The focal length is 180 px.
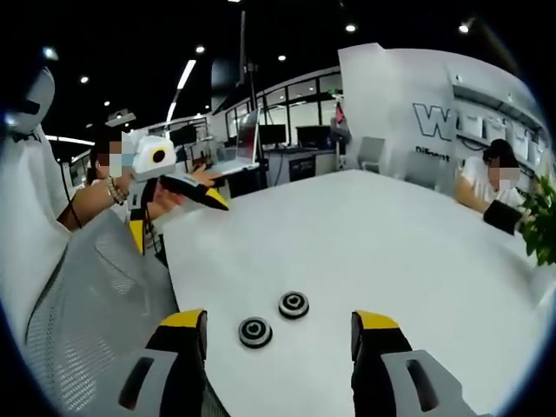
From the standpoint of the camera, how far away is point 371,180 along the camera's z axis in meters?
0.911

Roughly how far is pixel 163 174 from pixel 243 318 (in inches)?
10.30

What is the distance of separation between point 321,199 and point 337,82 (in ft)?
11.603

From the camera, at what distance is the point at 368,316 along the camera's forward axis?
83 mm

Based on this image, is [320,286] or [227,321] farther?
[320,286]

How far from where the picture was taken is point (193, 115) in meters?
4.434

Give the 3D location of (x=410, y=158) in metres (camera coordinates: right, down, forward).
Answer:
(1.724, -0.837, 1.874)

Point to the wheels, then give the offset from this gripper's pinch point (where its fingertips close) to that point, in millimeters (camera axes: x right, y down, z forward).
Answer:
[255,332], offset (-34, 78, 75)

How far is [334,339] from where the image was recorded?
20.0 cm

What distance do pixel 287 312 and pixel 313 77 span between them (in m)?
4.247

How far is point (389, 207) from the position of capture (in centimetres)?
57.3

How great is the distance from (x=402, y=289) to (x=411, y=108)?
2558mm

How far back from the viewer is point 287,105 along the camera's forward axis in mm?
3746

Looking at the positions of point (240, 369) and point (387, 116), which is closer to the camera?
point (240, 369)

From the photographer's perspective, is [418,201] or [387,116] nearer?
[418,201]

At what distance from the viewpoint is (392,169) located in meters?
2.089

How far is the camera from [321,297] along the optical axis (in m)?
0.270

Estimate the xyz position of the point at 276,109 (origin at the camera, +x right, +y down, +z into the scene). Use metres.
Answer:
(-0.080, -2.831, 3.991)
